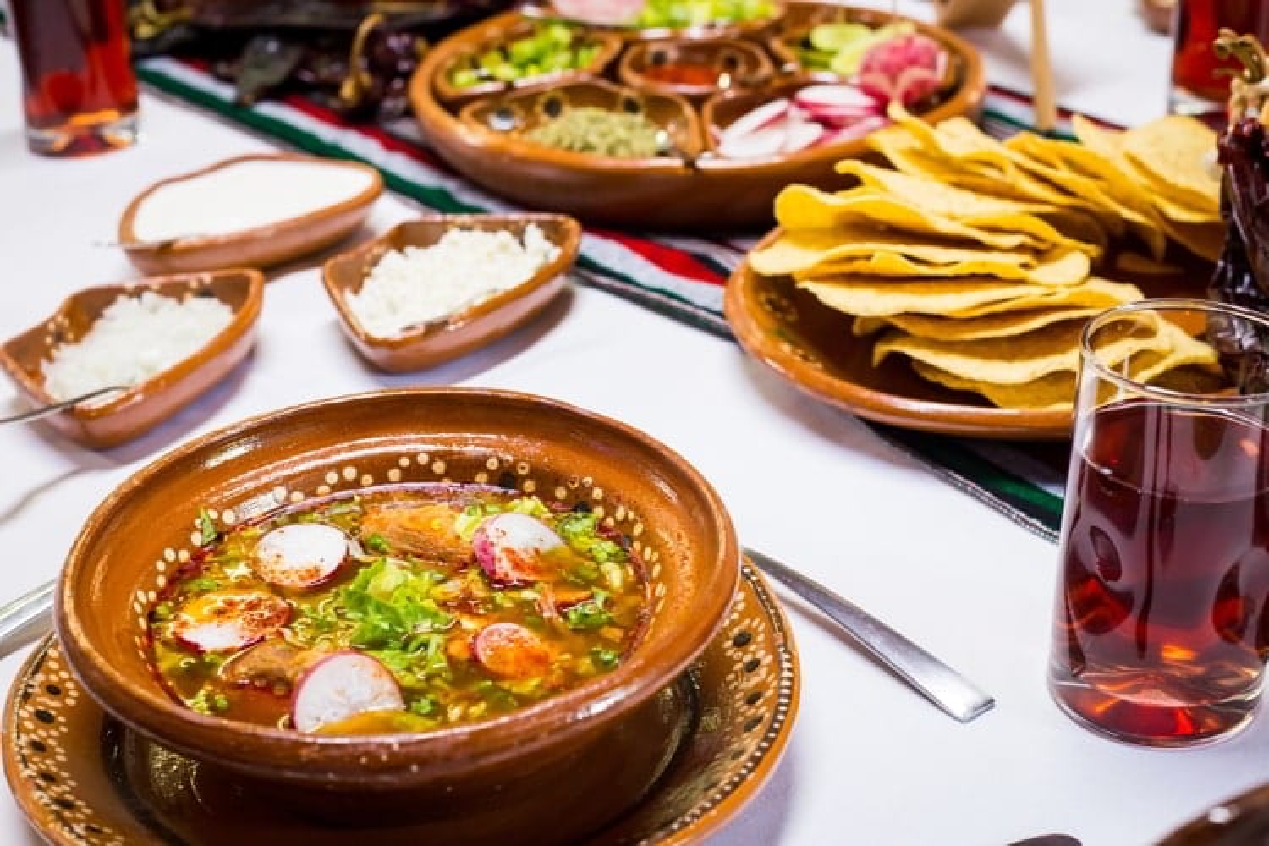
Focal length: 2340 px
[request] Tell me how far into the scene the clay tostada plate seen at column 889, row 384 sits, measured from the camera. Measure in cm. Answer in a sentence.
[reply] The z-distance from the camera to the clay tostada plate seen at column 889, row 384 is 104.5 cm.
